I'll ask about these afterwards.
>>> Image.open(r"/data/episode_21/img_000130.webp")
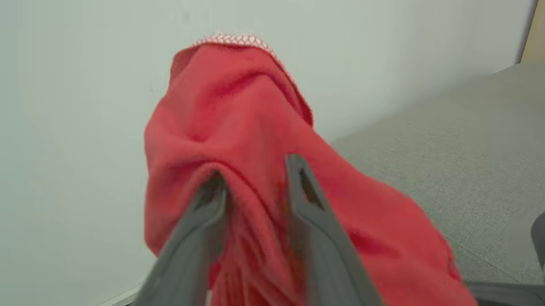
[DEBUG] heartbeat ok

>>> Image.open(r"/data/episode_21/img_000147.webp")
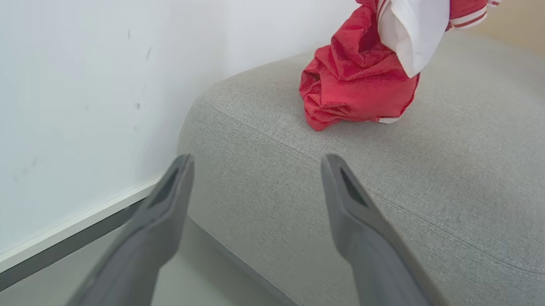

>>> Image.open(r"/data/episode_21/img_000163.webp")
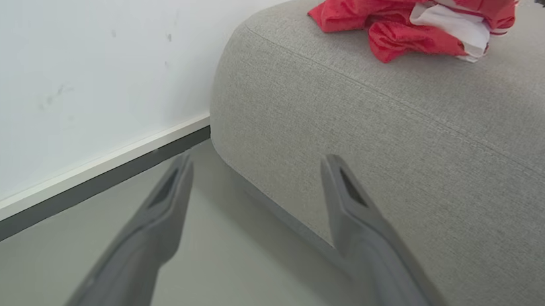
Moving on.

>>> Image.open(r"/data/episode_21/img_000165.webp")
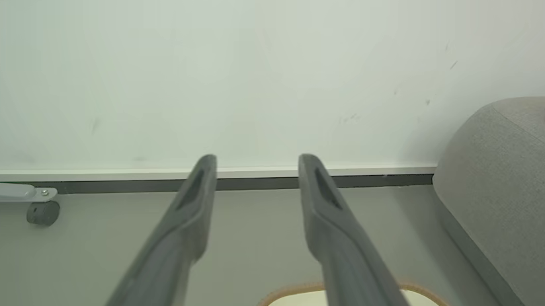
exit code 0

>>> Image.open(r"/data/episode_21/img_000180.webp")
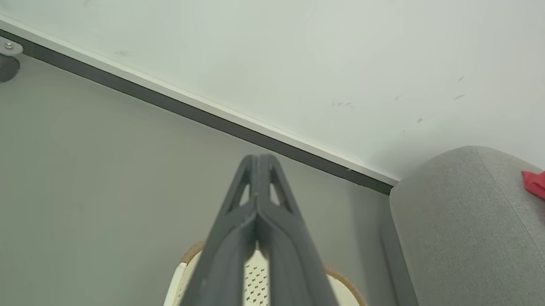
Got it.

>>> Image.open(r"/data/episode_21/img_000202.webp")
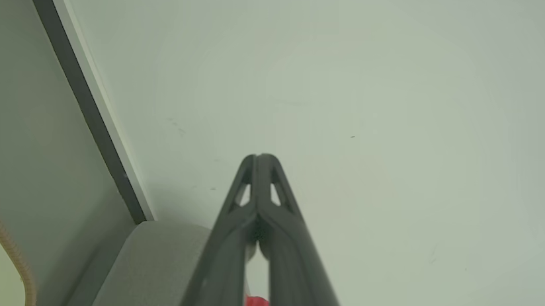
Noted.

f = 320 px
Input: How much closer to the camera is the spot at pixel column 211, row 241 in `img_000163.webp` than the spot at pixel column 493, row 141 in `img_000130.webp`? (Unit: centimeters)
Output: 11.9
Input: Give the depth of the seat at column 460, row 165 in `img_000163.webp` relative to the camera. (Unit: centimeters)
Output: 30.7
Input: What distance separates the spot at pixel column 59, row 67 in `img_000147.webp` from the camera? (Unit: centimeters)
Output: 43.3
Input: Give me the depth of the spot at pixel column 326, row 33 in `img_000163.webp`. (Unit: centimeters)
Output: 39.9
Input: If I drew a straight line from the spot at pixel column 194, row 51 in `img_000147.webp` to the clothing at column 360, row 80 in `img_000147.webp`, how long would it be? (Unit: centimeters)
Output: 35.8
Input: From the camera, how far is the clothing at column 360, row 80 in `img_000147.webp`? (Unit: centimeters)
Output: 39.9
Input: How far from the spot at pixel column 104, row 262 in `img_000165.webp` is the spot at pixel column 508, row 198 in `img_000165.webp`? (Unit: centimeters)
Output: 74.1
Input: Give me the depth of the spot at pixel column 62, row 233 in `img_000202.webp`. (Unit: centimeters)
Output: 63.9
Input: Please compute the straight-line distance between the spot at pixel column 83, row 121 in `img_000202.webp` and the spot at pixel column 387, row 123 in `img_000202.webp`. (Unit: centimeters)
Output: 65.4
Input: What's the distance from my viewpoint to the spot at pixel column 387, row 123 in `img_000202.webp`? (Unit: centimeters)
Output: 61.5
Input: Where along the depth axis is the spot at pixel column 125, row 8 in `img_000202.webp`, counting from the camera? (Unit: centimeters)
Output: 54.1
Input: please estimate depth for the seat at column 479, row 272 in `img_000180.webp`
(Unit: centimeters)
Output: 51.3
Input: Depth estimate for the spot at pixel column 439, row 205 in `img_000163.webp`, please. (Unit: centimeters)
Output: 32.0
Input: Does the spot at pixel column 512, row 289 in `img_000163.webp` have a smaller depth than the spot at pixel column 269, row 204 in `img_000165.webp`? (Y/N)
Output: Y
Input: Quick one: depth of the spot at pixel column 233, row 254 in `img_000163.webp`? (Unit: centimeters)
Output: 51.8
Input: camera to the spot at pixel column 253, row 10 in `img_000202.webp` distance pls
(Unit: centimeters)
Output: 55.3
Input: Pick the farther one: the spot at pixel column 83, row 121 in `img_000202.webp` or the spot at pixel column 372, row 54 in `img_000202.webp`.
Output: spot at pixel column 83, row 121 in `img_000202.webp`
